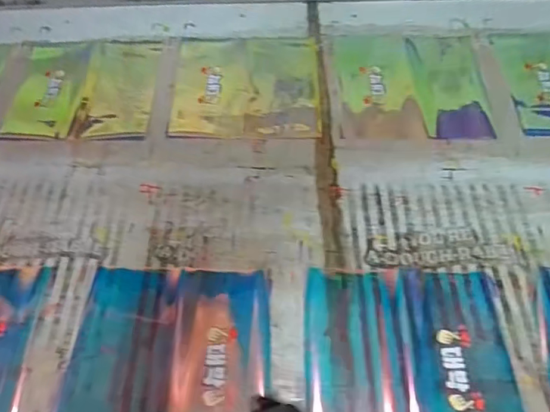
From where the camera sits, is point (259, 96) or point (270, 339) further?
point (259, 96)

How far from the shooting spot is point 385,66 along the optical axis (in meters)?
1.006

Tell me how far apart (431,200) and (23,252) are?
71.0 centimetres

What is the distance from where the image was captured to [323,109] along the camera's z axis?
3.123 ft

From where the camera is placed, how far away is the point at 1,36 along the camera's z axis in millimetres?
1034

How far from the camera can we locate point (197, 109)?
945mm

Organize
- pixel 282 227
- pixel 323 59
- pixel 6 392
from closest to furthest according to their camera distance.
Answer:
1. pixel 6 392
2. pixel 282 227
3. pixel 323 59

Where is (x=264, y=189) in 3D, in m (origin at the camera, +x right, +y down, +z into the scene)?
(-0.020, -0.030, 0.848)

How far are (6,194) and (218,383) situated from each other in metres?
0.516

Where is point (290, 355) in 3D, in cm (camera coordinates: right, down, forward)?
(2.2, 21.9, 69.0)

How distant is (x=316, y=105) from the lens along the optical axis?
37.70 inches

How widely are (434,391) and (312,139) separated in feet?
1.569

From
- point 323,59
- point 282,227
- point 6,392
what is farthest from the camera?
point 323,59

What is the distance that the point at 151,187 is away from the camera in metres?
0.842

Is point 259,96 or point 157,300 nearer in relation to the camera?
point 157,300

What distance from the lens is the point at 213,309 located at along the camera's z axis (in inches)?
28.28

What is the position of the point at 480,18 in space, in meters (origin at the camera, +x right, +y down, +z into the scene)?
(0.466, -0.429, 1.110)

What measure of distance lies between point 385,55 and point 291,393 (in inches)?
28.40

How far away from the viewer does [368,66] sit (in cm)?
100.8

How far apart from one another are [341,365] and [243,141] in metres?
0.449

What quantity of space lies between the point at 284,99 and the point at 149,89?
0.928ft

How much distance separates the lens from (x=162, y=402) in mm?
643

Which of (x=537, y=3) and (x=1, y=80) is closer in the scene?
(x=1, y=80)
